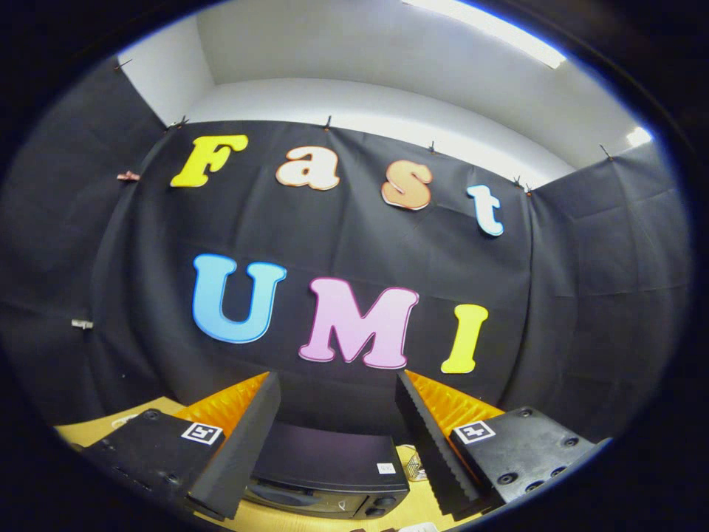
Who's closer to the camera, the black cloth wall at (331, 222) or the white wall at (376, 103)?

the black cloth wall

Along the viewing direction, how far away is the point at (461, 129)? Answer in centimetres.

115.5 cm

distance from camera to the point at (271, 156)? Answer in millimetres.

922 mm

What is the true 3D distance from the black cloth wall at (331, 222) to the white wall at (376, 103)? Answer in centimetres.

100.4 cm

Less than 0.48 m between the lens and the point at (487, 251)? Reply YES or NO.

NO

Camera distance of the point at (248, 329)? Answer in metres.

0.725 m

